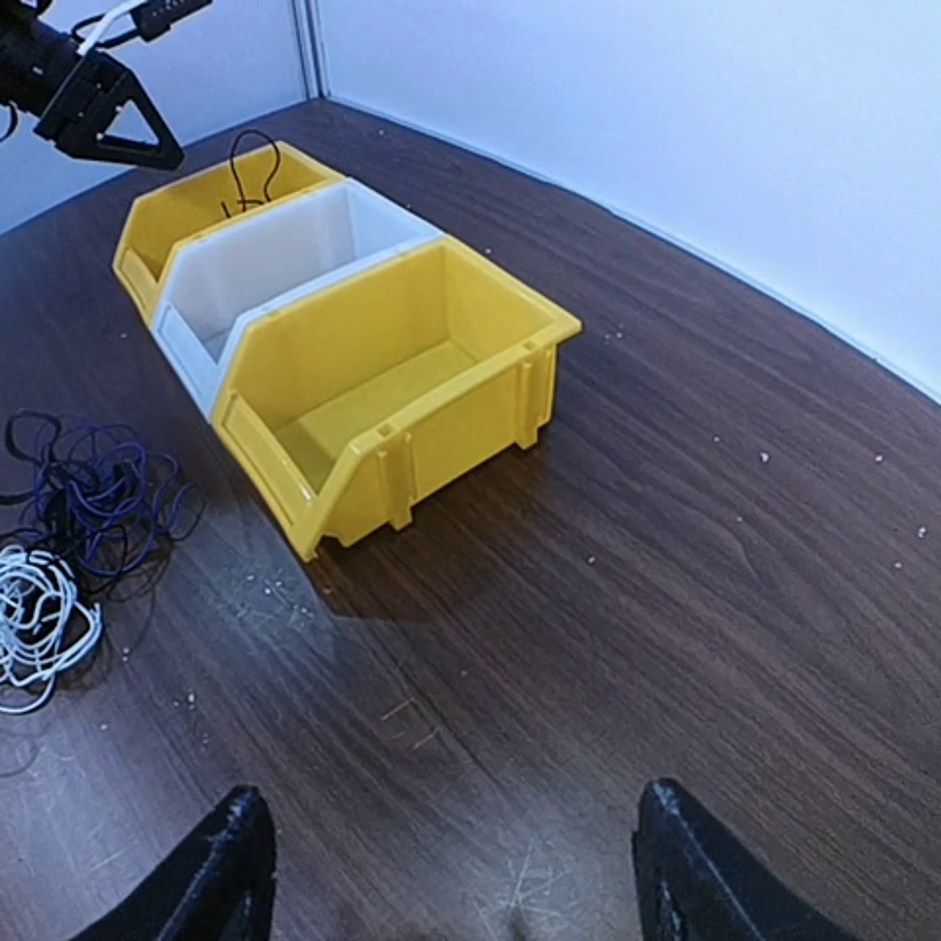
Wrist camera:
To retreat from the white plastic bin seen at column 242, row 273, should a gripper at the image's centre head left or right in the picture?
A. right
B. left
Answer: A
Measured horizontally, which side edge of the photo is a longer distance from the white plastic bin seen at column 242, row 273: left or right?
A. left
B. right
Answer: B
